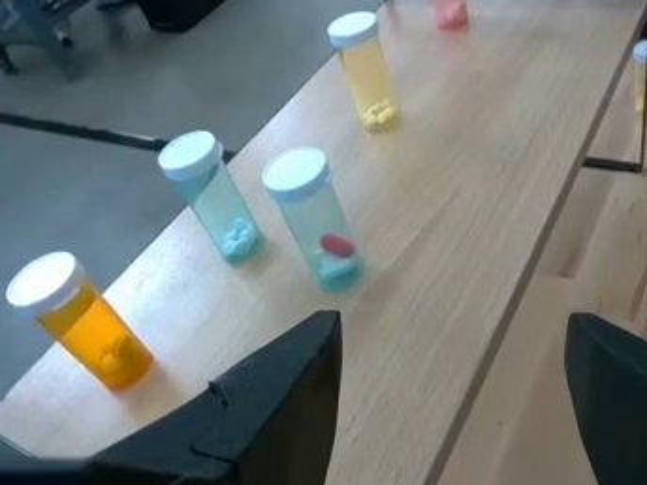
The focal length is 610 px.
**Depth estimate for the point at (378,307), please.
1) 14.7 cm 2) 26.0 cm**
2)

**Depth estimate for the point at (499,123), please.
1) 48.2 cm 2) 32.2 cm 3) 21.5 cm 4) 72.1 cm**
2)

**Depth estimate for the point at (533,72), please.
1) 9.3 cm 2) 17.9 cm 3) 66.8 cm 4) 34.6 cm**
4)

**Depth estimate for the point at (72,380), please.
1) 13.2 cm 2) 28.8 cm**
2)

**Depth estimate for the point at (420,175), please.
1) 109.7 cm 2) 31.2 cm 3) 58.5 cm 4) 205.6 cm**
2)

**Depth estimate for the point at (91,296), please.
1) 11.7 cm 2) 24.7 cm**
2)

